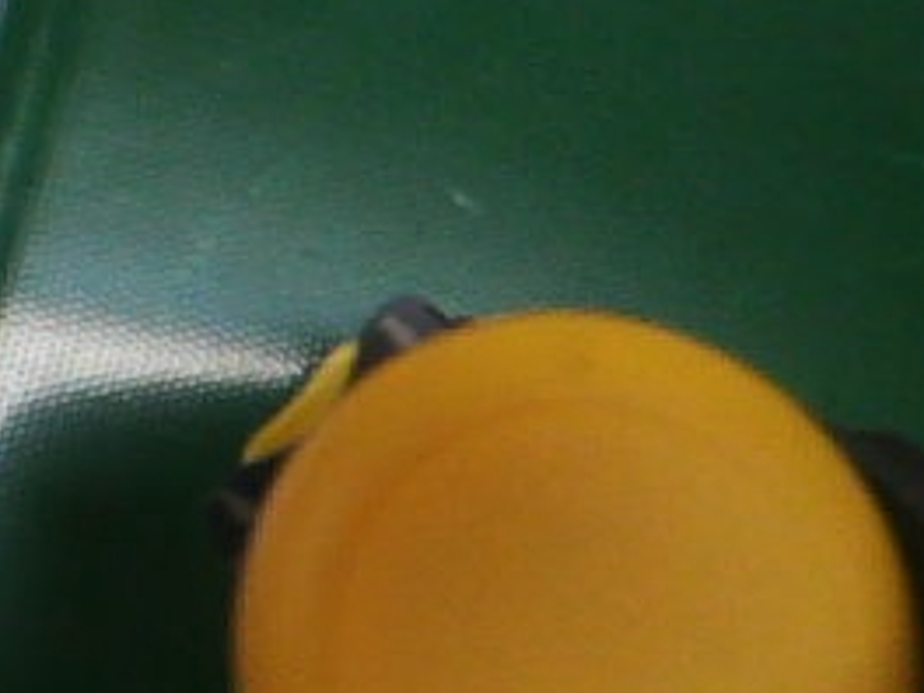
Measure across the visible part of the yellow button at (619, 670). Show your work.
True span ≈ 4.0 cm
Edge pixels: (236, 670), (915, 670)
Apparent span = 915 - 236 = 679 px
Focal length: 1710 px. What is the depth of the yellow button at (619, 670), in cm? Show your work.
Distance from the camera = focal length × true span / apparent span = 1710 × 4.0 / 679 = 10.1 cm
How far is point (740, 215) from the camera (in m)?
0.178
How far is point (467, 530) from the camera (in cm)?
10.2
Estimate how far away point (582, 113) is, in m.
0.178
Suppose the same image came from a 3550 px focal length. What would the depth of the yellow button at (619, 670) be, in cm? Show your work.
Distance from the camera = focal length × true span / apparent span = 3550 × 4.0 / 679 = 20.9 cm
